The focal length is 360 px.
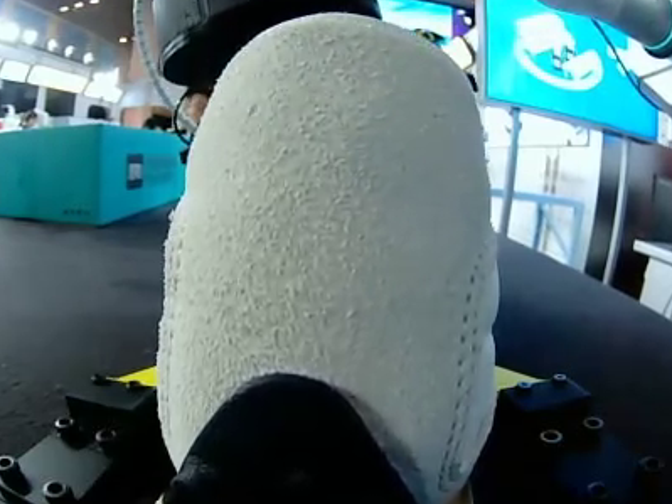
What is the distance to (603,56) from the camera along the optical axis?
1.16 m

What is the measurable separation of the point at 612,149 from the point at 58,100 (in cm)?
675.4

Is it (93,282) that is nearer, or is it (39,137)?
(93,282)

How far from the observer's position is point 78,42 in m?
4.71

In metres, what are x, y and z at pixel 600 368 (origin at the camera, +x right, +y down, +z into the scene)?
(0.169, 0.078, 0.174)

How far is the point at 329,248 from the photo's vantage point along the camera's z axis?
5.3 centimetres

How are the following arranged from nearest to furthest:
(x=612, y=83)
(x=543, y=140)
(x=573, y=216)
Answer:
(x=612, y=83), (x=573, y=216), (x=543, y=140)

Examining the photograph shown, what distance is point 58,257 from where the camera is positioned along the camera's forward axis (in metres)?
0.28

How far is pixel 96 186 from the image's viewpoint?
0.39m

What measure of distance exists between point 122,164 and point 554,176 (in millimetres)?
3864

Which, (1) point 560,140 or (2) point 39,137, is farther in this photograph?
(1) point 560,140

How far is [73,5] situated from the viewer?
14.252ft

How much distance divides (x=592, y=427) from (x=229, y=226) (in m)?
0.08

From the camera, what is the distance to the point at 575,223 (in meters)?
2.21

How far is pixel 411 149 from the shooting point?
0.06 meters

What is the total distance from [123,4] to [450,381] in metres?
7.50

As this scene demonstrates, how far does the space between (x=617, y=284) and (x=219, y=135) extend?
217.6 cm

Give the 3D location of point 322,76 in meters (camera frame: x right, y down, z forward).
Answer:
(-0.002, -0.030, 0.056)

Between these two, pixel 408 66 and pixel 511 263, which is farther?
pixel 511 263

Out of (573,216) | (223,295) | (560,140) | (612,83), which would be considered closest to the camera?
(223,295)

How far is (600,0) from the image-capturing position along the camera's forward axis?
0.953ft

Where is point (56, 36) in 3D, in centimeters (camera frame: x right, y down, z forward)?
(-548.5, -406.5, 434.3)

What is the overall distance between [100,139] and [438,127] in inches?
18.53
